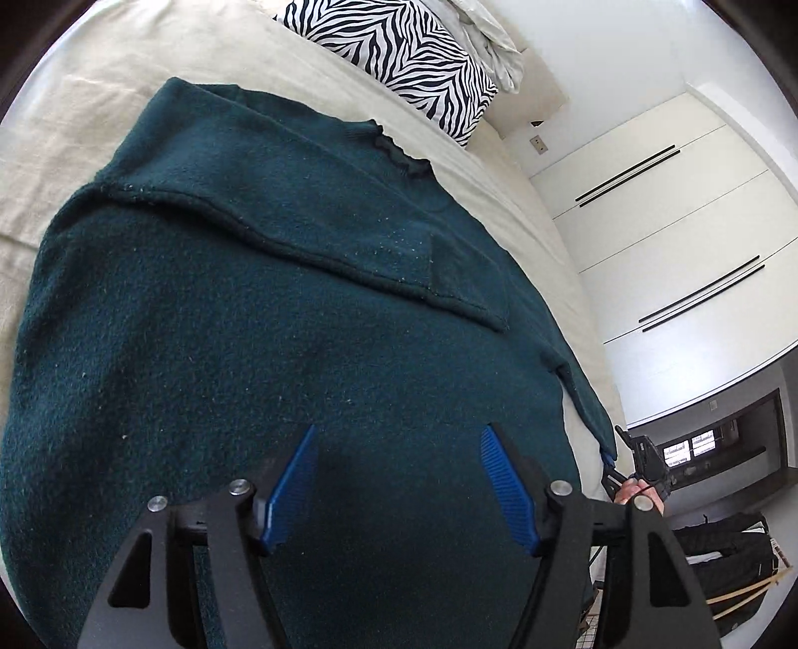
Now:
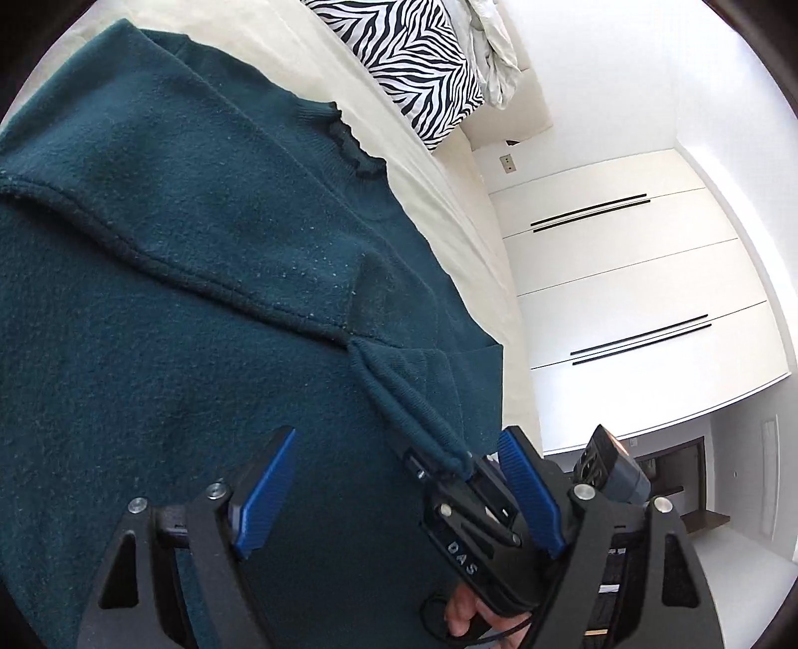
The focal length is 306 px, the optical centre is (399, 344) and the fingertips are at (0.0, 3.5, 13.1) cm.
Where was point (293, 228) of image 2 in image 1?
[373, 220]
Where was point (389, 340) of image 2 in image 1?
[468, 300]
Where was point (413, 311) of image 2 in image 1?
[482, 279]
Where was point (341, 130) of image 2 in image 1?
[385, 141]
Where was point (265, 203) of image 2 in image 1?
[347, 203]
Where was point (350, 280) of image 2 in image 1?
[427, 253]
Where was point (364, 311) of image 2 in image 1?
[442, 278]
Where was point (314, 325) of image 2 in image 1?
[406, 286]
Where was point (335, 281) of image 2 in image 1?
[415, 254]
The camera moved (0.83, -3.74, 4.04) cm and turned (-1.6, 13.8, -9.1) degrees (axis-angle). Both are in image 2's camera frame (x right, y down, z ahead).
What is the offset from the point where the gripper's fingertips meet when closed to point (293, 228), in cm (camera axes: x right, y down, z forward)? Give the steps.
Same point in image 1: (373, 220)
Lens distortion: small
Without the rotation = (373, 220) rotated by (1.6, -13.8, 9.1) degrees = (318, 196)
Disparity in y = 196 − 228 = -32 px
Pixels from centre = 196 − 344 = -148 px
Depth = (focal length × move down − pixels from centre × move ahead) ÷ disparity = (306 × (-3.74) − (-148) × 4.04) ÷ (-32) = (-1144.44 − (-597.92)) ÷ (-32) = -546.52 ÷ (-32) = 17.1 cm
Right of the camera ≈ -6.6 cm
Down from the camera ≈ -7.2 cm
From the fingertips = (right, down, depth) − fingertips = (-6.6, -7.2, 17.1) − (0.0, 3.5, 13.1) = (-6.6, -10.7, 4.0) cm
Is that point where the fingertips would close? no
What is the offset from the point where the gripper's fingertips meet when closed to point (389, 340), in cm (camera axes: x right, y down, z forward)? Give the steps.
Same point in image 1: (468, 300)
Lens distortion: small
Without the rotation = (468, 300) rotated by (1.6, -13.8, 9.1) degrees = (400, 298)
Disparity in y = 298 − 340 = -42 px
Pixels from centre = 298 − 344 = -46 px
Depth = (focal length × move down − pixels from centre × move ahead) ÷ disparity = (306 × (-3.74) − (-46) × 4.04) ÷ (-42) = (-1144.44 − (-185.84)) ÷ (-42) = -958.6 ÷ (-42) = 22.8 cm
Right of the camera = (x − centre x) × depth ÷ focal length = (389 − 399) × 22.8 ÷ 306 = -0.7 cm
Down from the camera = (y − centre y) × depth ÷ focal length = (340 − 344) × 22.8 ÷ 306 = -0.3 cm
From the fingertips = (right, down, depth) − fingertips = (-0.7, -0.3, 22.8) − (0.0, 3.5, 13.1) = (-0.7, -3.8, 9.7) cm
Is that point where the fingertips would close? no
